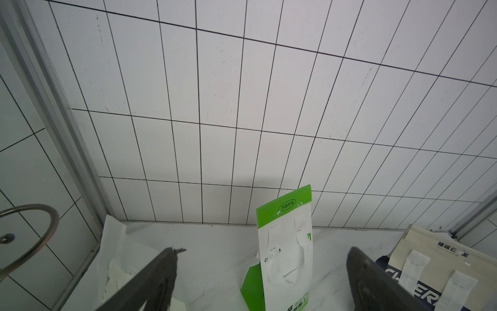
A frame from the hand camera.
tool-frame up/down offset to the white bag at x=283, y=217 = Down by 12.7 cm.
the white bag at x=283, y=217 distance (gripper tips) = 20.4 cm.
